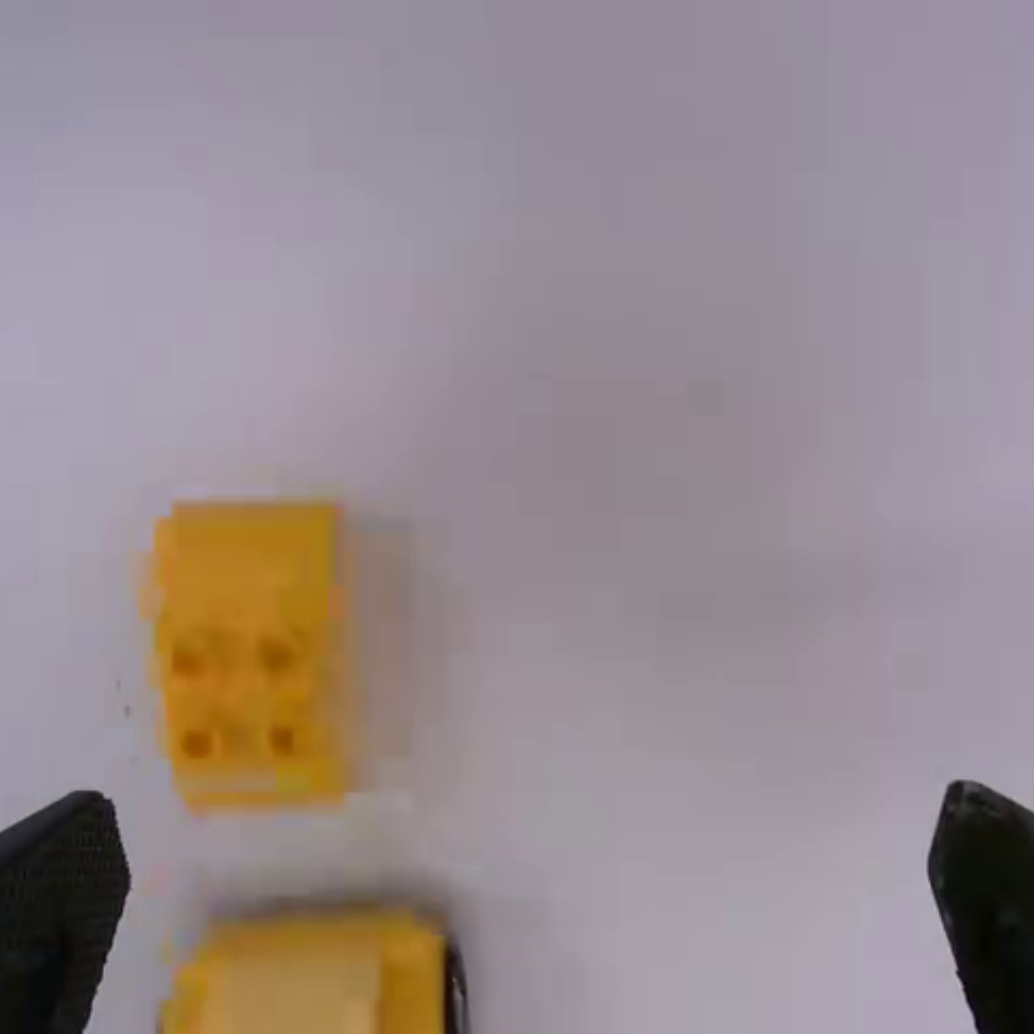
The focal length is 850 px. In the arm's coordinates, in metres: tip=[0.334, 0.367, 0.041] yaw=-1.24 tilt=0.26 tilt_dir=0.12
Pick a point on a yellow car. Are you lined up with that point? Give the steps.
Yellow car: at (360, 970)
Where the gripper would land: (505, 631)
Gap right in the picture ≈ -0.029 m
Gap up in the picture ≈ -0.060 m
Picture right, in the arm's axes = (cos(yaw), sin(yaw)) = (cos(-1.24), sin(-1.24)) = (0.325, -0.946)
Picture up, in the arm's axes = (-sin(yaw), cos(yaw)) = (0.946, 0.325)
Move = gap right * picture right + gap up * picture up = -0.029 * (0.325, -0.946) + (-0.060) * (0.946, 0.325) = (-0.066, 0.008) m
Goal = tip + move = (0.334, 0.367) + (-0.066, 0.008) = (0.268, 0.375) m
Distance to move = sqrt((-0.066)^2 + 0.008^2) = 0.066 m
Lined up (within 0.02 m)? 0.066 >= 0.02, so no
